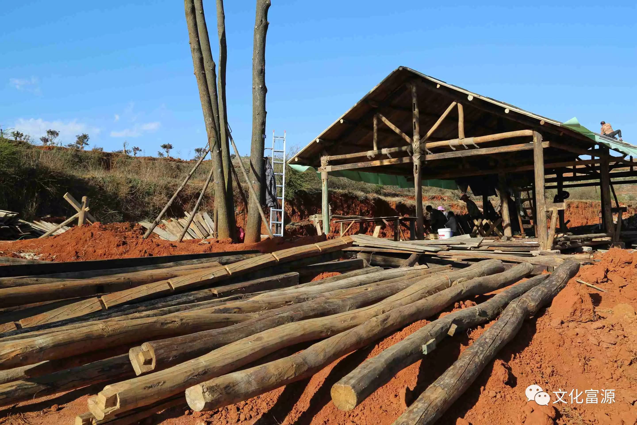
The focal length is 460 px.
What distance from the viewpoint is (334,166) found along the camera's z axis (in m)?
13.3

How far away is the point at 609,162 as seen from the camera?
12297 mm

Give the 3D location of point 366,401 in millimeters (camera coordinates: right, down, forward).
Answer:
(398, 1570, 3824)

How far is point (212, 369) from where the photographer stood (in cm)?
307

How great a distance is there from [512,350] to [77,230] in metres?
8.45

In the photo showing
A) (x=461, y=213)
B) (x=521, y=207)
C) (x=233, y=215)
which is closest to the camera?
(x=233, y=215)

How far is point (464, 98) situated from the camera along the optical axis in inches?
439

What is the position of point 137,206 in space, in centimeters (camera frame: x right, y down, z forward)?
(-713, -22, 1814)

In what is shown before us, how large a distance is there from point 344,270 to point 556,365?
374 cm

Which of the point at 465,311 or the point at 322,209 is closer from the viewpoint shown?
the point at 465,311

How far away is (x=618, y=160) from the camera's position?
1217cm

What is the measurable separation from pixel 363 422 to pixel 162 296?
2.62 metres

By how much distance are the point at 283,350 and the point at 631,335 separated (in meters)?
3.58

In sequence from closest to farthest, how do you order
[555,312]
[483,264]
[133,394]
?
[133,394]
[555,312]
[483,264]

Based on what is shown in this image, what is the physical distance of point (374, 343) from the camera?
14.3 feet

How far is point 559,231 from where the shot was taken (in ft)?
50.0

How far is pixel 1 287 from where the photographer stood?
446 cm

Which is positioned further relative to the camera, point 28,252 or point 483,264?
point 28,252

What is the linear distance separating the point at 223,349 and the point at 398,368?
1.28 metres

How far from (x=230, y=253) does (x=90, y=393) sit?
2.99 m

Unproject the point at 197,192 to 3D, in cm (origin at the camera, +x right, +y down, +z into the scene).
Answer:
(-519, -84, 1973)

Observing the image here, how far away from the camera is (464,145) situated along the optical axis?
1121 cm
